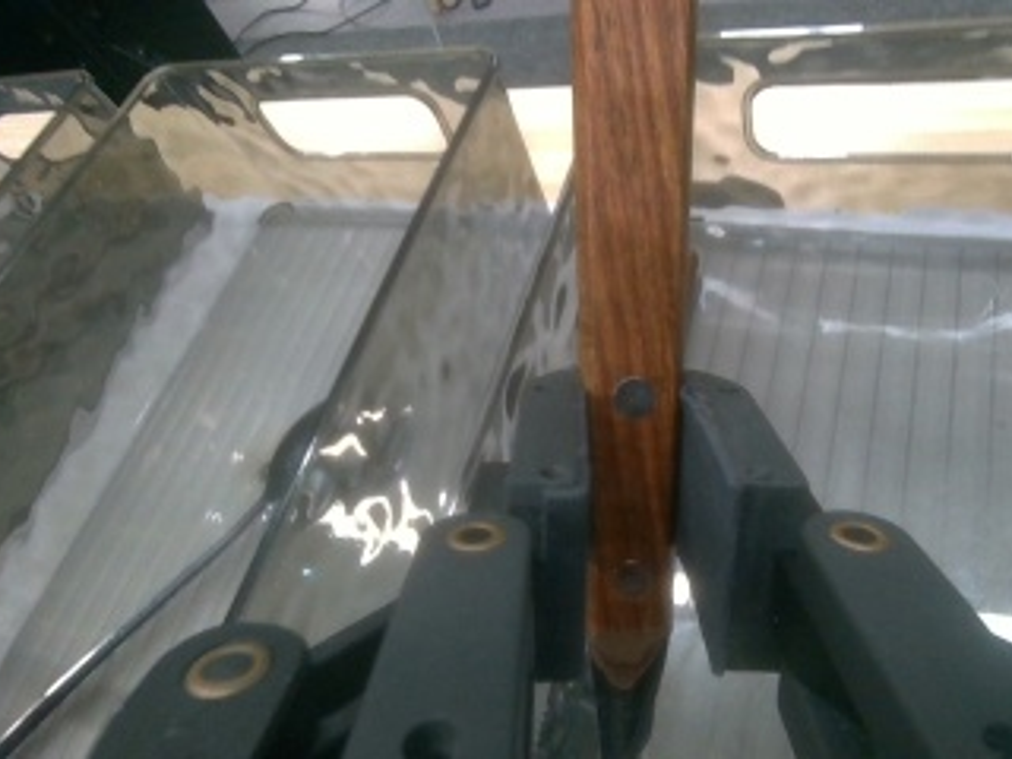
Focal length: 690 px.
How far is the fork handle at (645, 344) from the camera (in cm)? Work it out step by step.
True size ≈ 1.3 cm
Opposite edges: (580, 344), (681, 344)
Apparent size = 681 - 580 = 101 px
Distance from the camera = focal length · true size / apparent size = 690 · 1.3 / 101 = 8.9 cm
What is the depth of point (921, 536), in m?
0.188
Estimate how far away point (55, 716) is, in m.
0.224
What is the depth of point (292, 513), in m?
0.154
